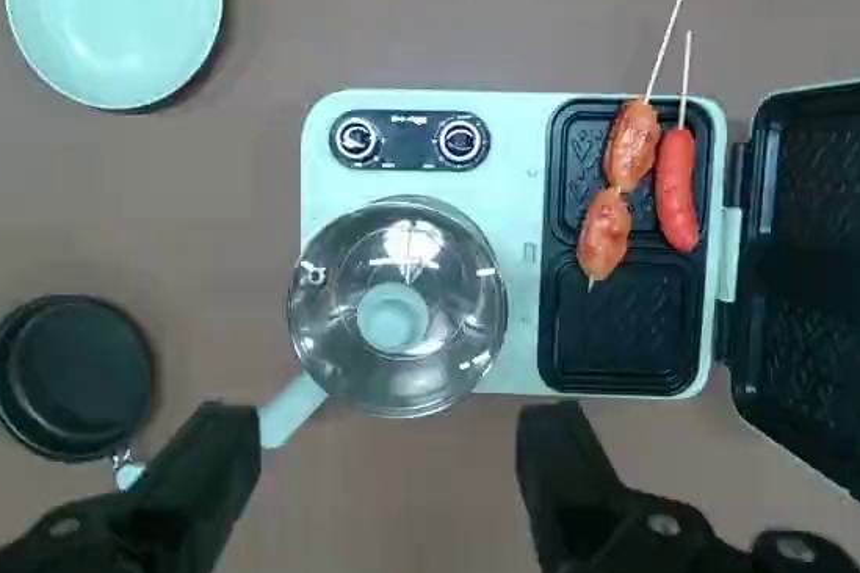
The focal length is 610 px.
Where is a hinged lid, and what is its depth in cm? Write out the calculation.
Location: (832, 281)
Edges: (827, 86), (827, 476)
Size in the image = 476 - 86 = 390 px
Physical size: about 25.4 cm
Depth = focal length * physical size / size in the image = 610 * 25.4 / 390 = 39.7 cm
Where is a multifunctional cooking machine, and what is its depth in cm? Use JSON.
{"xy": [528, 234], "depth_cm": 51.0}
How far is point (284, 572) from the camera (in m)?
0.606
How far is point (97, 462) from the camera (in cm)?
60.4
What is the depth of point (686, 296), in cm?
50.9
